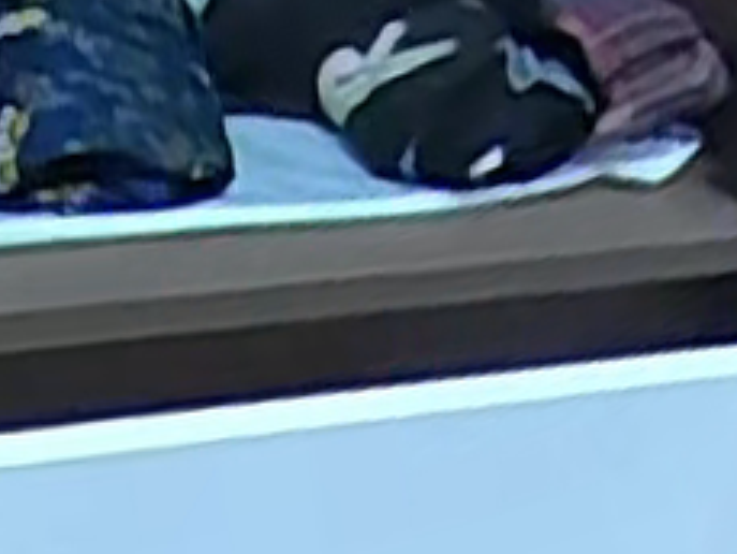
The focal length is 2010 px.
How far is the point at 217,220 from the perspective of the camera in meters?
0.780

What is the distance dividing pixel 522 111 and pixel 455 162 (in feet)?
0.111

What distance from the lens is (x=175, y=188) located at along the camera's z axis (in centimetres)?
78.2

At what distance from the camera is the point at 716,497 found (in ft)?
2.906

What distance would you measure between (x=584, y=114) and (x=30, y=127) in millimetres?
231

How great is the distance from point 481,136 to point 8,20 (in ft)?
0.636

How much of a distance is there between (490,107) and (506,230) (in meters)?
0.049

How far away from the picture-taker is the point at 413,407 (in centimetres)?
78.9

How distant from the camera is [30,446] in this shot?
71.3 cm

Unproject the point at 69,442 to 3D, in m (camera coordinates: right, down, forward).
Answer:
(-0.107, 0.060, 0.719)

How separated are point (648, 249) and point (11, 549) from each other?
29.1cm

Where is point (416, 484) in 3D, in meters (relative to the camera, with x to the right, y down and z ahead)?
(0.019, 0.082, 0.803)

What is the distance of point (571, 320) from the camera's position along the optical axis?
2.693ft

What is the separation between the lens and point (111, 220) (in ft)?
2.493

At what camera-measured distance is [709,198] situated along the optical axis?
861 mm

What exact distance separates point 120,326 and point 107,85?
110 millimetres

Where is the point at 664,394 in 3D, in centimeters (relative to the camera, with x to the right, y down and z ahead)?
(11.9, 4.8, 84.4)

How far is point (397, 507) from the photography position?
804 mm
